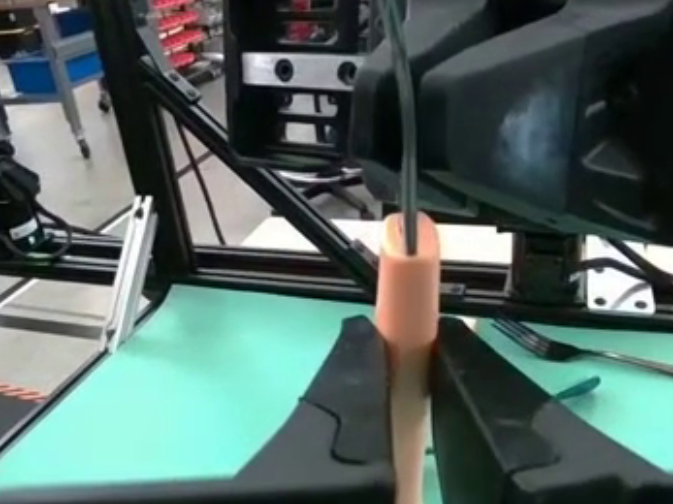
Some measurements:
In terms of depth, which comes first from the camera: the point at (59,179) or the orange handle at (410,326)?
orange handle at (410,326)
Distance from the point at (59,179) to the orange handle at (410,326), in cm?
363.2
Which has the lower depth value, the point at (483,390) or the point at (542,187)?
point at (483,390)
